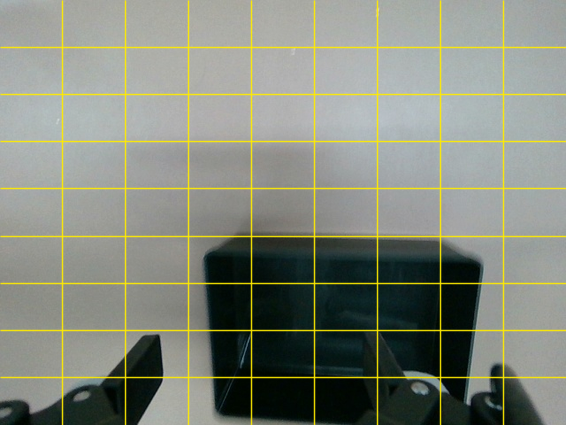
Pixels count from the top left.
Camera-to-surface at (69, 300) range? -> I'd say 56.8 cm.
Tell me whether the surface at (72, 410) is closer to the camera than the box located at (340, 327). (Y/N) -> Y
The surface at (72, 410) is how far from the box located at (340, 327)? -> approx 44.3 cm
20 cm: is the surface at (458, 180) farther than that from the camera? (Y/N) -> Y
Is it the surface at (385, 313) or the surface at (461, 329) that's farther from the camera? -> I'd go with the surface at (385, 313).
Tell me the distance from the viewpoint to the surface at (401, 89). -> 43.4 cm from the camera.
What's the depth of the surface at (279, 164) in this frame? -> It's roughly 47.6 cm from the lens.
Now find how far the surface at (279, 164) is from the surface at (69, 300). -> It's about 42.3 cm.
